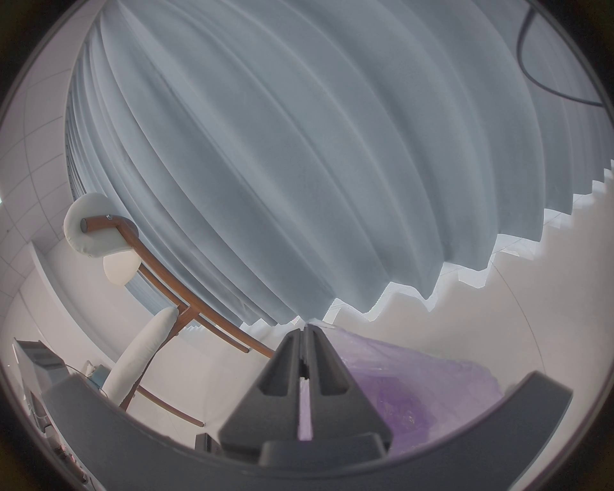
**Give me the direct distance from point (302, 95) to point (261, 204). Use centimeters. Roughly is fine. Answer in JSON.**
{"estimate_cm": 29}

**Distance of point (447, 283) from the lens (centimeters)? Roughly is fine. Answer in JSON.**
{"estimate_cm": 37}

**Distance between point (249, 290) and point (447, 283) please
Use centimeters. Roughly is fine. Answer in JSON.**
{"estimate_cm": 64}

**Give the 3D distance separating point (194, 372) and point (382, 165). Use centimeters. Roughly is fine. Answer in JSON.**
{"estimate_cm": 140}

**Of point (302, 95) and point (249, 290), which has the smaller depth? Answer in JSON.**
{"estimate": "point (302, 95)"}

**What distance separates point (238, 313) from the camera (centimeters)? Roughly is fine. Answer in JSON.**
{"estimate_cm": 72}

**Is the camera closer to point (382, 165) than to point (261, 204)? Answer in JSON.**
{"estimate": true}

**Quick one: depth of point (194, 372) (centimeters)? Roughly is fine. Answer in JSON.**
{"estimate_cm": 79}

